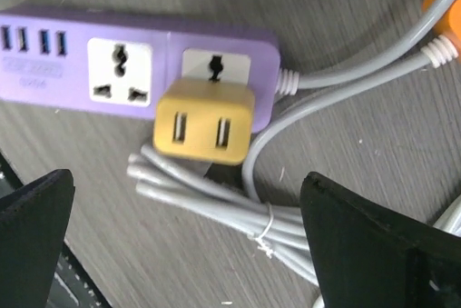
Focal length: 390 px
<question>For my lab report, what is the width of the yellow plug?</question>
<answer>Roughly 1.5 inches</answer>
<question>Let me know the depth of the yellow plug.</question>
<answer>Roughly 6.3 inches</answer>
